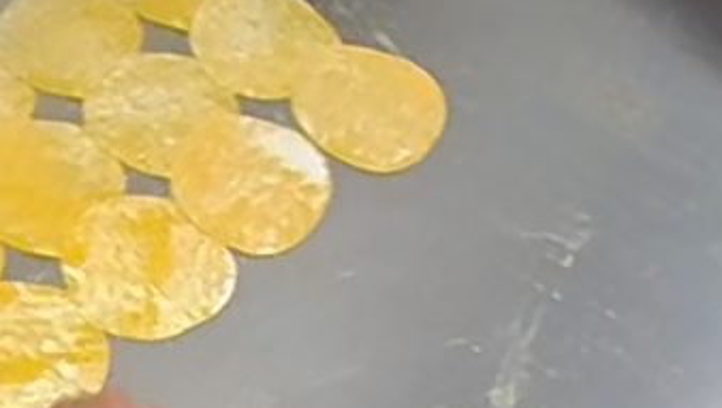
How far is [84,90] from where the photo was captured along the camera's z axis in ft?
2.186

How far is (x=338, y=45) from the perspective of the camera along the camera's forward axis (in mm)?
706

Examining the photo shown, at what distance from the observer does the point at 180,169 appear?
25.40 inches

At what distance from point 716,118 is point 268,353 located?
297 mm

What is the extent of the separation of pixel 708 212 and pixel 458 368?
173 mm

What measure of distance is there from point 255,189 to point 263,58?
3.54 inches

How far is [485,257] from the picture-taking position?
63.8 cm

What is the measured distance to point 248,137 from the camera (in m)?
0.663

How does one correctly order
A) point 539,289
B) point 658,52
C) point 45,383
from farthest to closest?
1. point 658,52
2. point 539,289
3. point 45,383

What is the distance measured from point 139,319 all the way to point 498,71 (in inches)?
9.95

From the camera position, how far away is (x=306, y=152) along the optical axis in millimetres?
662

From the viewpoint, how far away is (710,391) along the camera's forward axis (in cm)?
60.6

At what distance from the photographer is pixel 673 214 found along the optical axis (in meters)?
0.663

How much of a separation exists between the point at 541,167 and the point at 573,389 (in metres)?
0.131

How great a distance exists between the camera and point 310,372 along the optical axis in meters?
0.591

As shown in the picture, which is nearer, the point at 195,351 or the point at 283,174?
the point at 195,351

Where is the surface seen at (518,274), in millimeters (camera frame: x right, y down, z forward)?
(82, 37, 635)

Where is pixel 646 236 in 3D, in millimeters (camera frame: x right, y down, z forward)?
(152, 17, 653)

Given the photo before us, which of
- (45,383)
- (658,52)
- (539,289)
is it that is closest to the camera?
(45,383)

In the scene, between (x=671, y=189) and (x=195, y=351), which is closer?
(x=195, y=351)

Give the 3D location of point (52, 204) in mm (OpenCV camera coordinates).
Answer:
(-162, 0, 626)

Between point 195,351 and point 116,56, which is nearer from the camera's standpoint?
point 195,351

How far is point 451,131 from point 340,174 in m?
0.068
